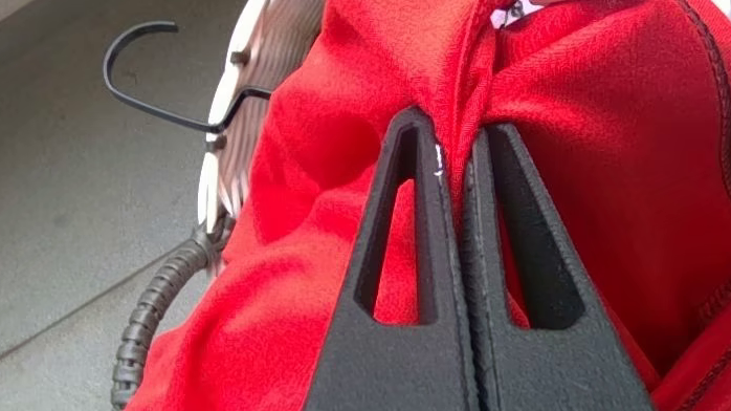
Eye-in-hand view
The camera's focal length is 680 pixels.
Please estimate how far the garment at x=366, y=81 lies from the spot at x=605, y=4. No need to be exact. Tell me briefly. -> Just about 5 centimeters.
If I'm looking through this camera, how far away is the garment at x=366, y=81? No need to be exact. Tell me briefly. -> Looks like 15 centimeters.
Need depth of the spot at x=36, y=35 from the camera. No need to be exact. Tell me briefly. -> 63 centimeters, roughly.
Hey, which is nearer the camera, the spot at x=605, y=4 or the spot at x=22, y=186? Answer in a sentence. -> It looks like the spot at x=605, y=4 is nearer.
Camera distance of the spot at x=39, y=302? No need to be exact. Tell me briefly. -> About 69 centimeters from the camera.
How far is the spot at x=7, y=41 from where the picture was taken? No need to be exact. Tell me briefly. -> Somewhere near 61 centimeters.
So which is further, the spot at x=369, y=115 or the spot at x=147, y=88? Tell me briefly. -> Probably the spot at x=147, y=88.
Say how far the spot at x=147, y=88 is from the spot at x=22, y=186. No need to be exact. Answer in a sentence. -> It's about 16 centimeters.
